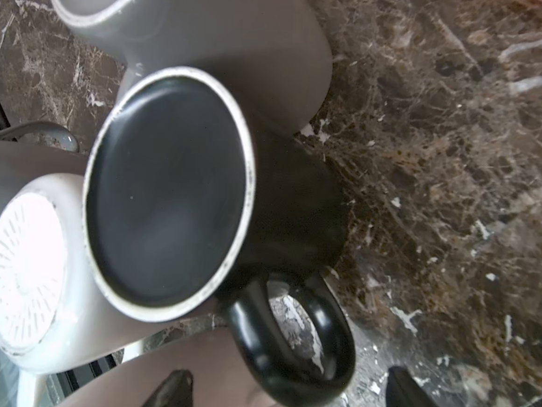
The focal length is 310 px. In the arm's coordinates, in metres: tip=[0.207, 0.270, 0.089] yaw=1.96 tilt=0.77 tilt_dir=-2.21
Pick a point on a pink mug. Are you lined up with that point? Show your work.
Pink mug: pixel (218, 394)
Going straight down, the gripper lands at: (284, 385)
Error right in the image ≈ -0.053 m
Error up in the image ≈ -0.023 m
Image right, in the arm's axes = (cos(yaw), sin(yaw)) = (cos(1.96), sin(1.96)) = (-0.379, 0.925)
Image up, in the arm's axes = (-sin(yaw), cos(yaw)) = (-0.925, -0.379)
Move = error right · image right + error up · image up = -0.053 · (-0.379, 0.925) + (-0.023) · (-0.925, -0.379) = (0.041, -0.040) m
New position = tip + move = (0.207, 0.270) + (0.041, -0.040) = (0.248, 0.230) m
Distance to move = √(0.041² + (-0.040)²) = 0.057 m
Lined up (within 0.02 m)? 0.057 ≥ 0.02, so no
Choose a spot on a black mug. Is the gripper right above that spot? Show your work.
Black mug: pixel (169, 191)
Going straight down, the gripper lands at: (284, 385)
Error right in the image ≈ -0.033 m
Error up in the image ≈ 0.056 m
Image right, in the arm's axes = (cos(yaw), sin(yaw)) = (cos(1.96), sin(1.96)) = (-0.379, 0.925)
Image up, in the arm's axes = (-sin(yaw), cos(yaw)) = (-0.925, -0.379)
Move = error right · image right + error up · image up = -0.033 · (-0.379, 0.925) + 0.056 · (-0.925, -0.379) = (-0.039, -0.052) m
New position = tip + move = (0.207, 0.270) + (-0.039, -0.052) = (0.168, 0.218) m
Distance to move = √((-0.039)² + (-0.052)²) = 0.065 m
Lined up (within 0.02 m)? 0.065 ≥ 0.02, so no
